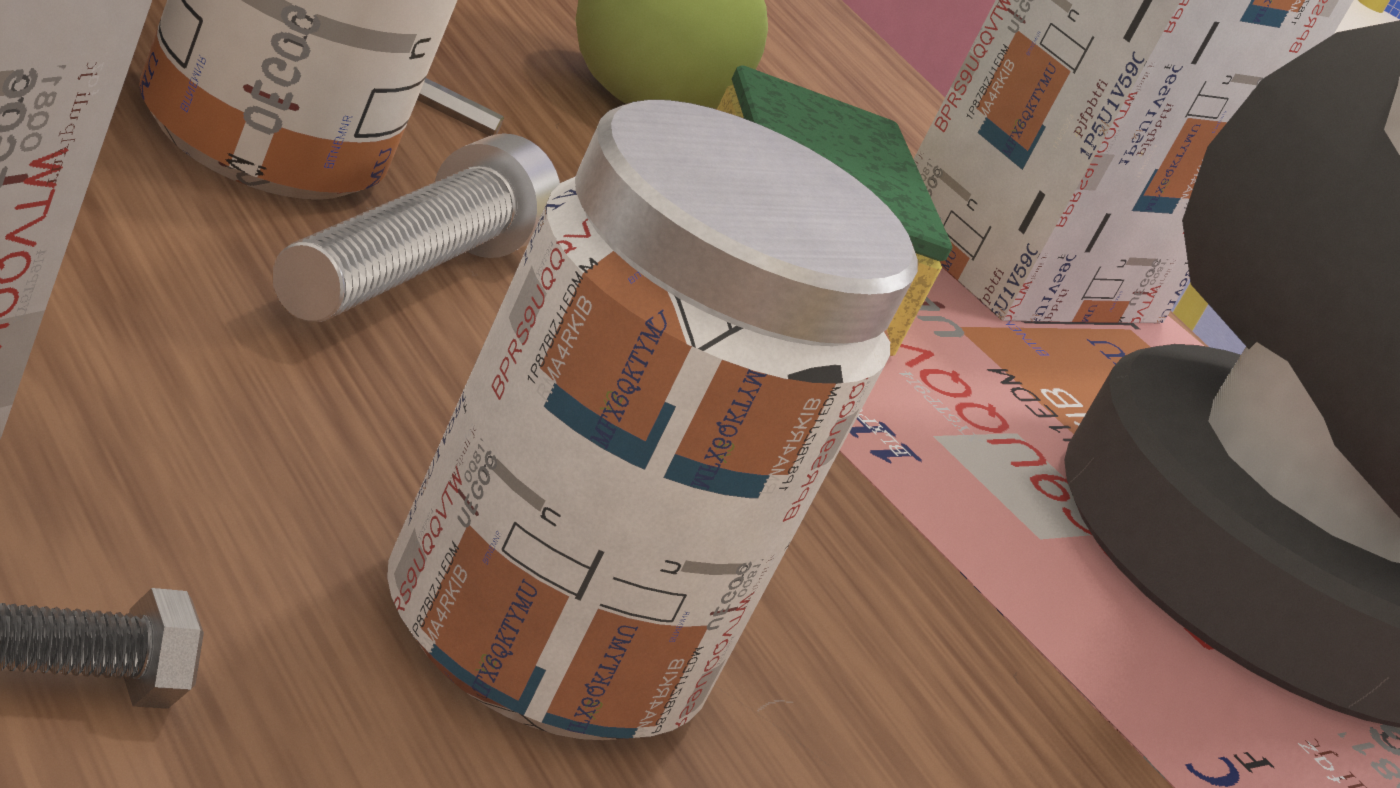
**Question:** What's the straight distance from the jar near (648, 421) over to the bolt near (420, 229), in centimeters? Format: JSON
**Answer:** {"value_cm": 17.1}

**Question:** What's the straight distance from the surface at (1004, 283) over to the surface at (397, 296), in centimeters? Format: JSON
**Answer:** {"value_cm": 23.4}

**Question:** What's the straight distance from the surface at (1170, 354) over to the surface at (68, 98), in centimeters? Format: JSON
**Answer:** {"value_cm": 37.3}

**Question:** What's the straight distance from the surface at (586, 49) over to the surface at (724, 497), in centimeters? Format: JSON
**Answer:** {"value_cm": 35.3}

